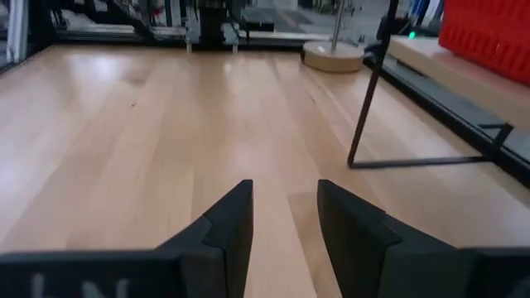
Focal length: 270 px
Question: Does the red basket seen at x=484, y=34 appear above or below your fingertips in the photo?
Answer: Above

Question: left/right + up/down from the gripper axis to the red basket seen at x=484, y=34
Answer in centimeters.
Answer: Right by 13.7 centimeters; up by 6.6 centimeters

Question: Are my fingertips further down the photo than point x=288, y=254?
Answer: No

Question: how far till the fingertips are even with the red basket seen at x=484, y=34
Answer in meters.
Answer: About 0.098 meters

